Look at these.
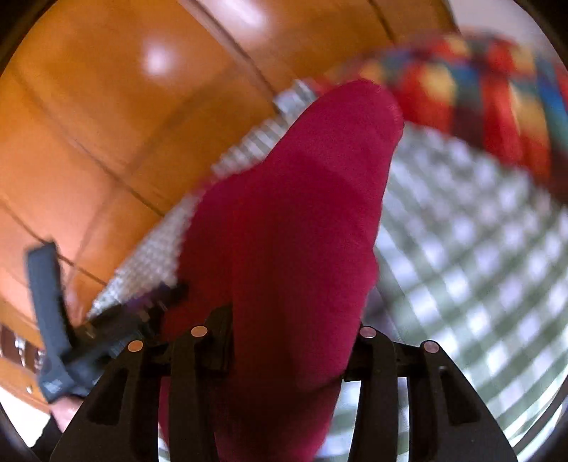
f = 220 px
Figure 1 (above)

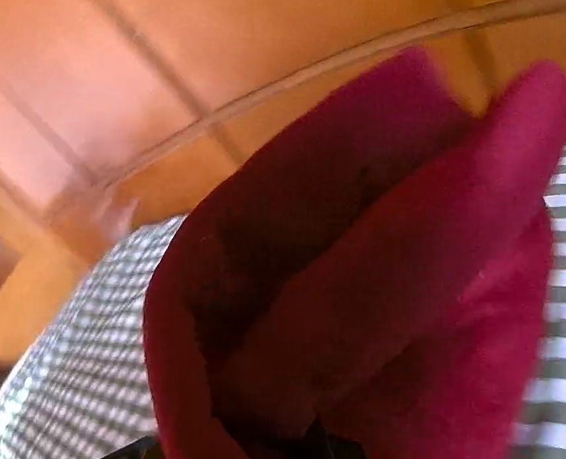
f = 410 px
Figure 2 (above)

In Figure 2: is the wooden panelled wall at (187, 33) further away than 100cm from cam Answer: No.
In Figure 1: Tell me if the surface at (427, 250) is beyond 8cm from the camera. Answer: Yes.
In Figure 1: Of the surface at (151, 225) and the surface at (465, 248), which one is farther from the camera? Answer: surface at (151, 225)
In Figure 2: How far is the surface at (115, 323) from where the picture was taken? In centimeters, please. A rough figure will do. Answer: 59
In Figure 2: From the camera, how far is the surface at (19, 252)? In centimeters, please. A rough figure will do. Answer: 194
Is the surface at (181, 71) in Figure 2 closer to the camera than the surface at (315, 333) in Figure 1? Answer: No.
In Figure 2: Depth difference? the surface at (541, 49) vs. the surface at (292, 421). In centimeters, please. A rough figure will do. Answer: 22
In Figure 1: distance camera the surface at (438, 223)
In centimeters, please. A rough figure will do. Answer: 13
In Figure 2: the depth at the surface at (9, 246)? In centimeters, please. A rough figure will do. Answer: 192
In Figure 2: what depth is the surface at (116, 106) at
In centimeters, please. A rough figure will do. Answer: 60
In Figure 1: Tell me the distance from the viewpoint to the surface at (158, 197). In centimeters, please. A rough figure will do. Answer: 44
